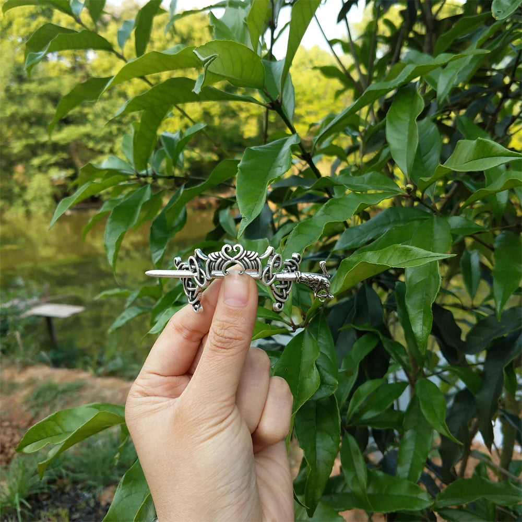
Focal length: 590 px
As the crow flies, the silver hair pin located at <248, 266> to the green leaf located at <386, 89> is 0.119 m.
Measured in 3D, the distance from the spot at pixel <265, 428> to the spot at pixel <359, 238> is 0.111 m.
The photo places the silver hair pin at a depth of 0.284 m.
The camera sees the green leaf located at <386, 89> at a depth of 0.308 m.
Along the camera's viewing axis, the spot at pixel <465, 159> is 0.276 m out.
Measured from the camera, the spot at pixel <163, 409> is 0.288 m away.
